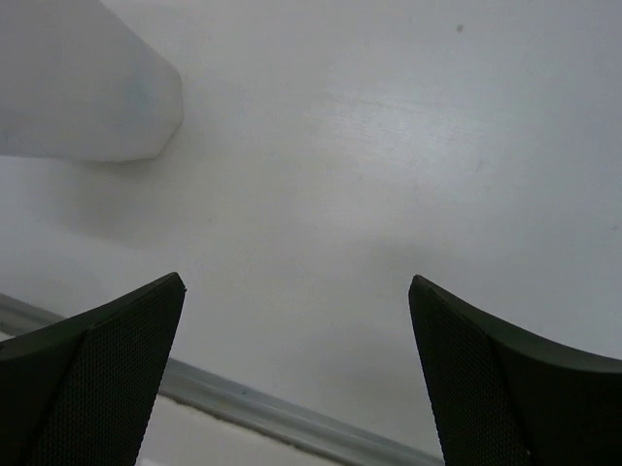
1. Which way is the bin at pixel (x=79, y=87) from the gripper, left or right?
Left, judging by the image.
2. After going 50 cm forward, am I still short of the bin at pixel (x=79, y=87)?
No.
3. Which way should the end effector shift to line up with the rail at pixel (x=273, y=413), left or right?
Should be left.
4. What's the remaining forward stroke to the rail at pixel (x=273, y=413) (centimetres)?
Estimated 5.3 cm.
